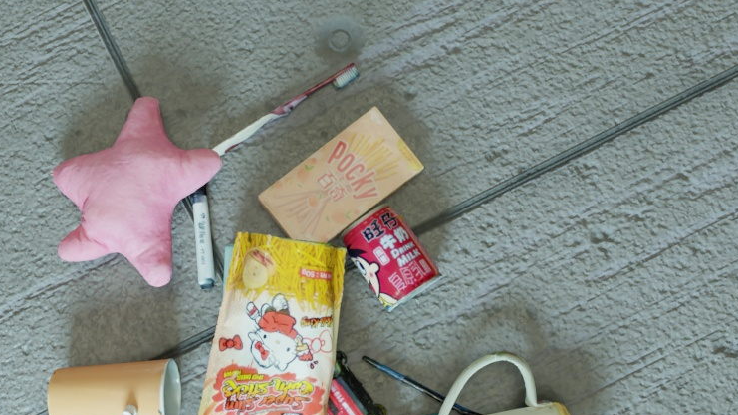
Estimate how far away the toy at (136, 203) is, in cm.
94.7
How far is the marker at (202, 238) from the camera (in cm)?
96.5
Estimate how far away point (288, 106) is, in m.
0.96
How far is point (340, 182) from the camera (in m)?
0.94
